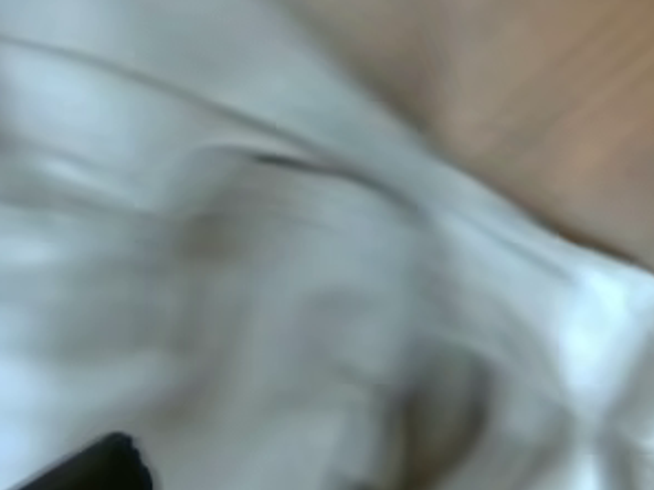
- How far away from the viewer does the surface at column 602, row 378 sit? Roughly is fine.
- 9 in from the camera.
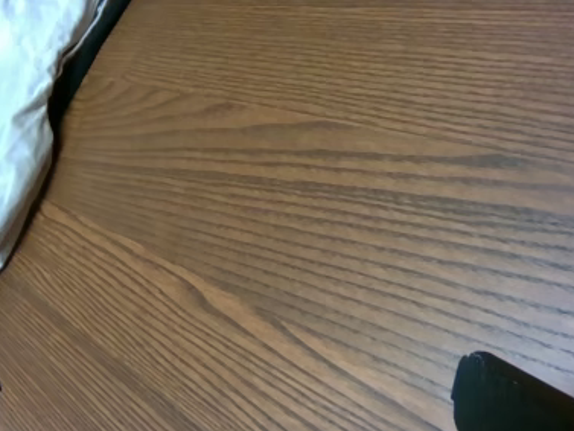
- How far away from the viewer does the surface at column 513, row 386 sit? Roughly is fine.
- 3 in from the camera.
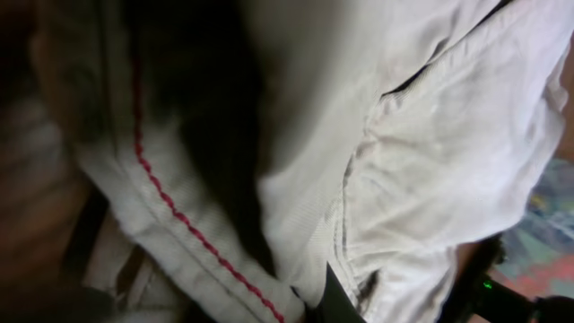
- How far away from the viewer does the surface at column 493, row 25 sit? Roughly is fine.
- 8 in from the camera.
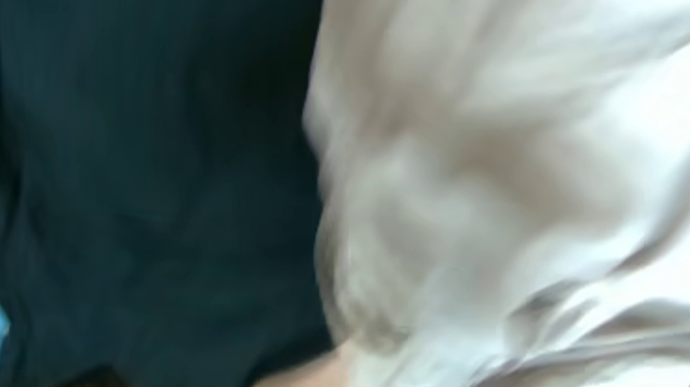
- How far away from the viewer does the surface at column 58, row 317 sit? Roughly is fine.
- 14 in from the camera.
